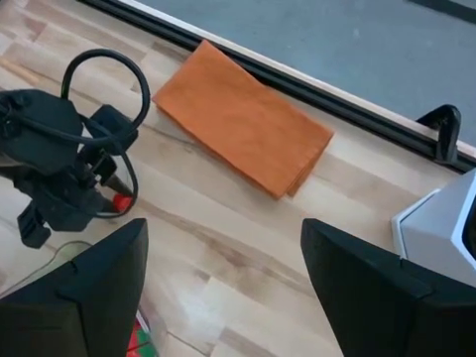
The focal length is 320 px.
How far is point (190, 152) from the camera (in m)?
0.458
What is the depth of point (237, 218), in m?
0.433
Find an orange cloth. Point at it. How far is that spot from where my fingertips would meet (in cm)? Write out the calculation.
Where the fingertips would meet: at (235, 233), depth ~ 10.9 cm
Orange cloth: at (229, 110), depth ~ 45.5 cm
Ahead = object depth - fingertip depth = 45.5 - 10.9 = 34.6 cm
Right of the fingertips ~ 2.5 cm
Down from the fingertips ~ -11.4 cm
Straight-line distance = sqrt(ahead**2 + right**2 + down**2) = sqrt(34.6**2 + 2.5**2 + (-11.4)**2) = 36.5 cm
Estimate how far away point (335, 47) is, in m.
1.430
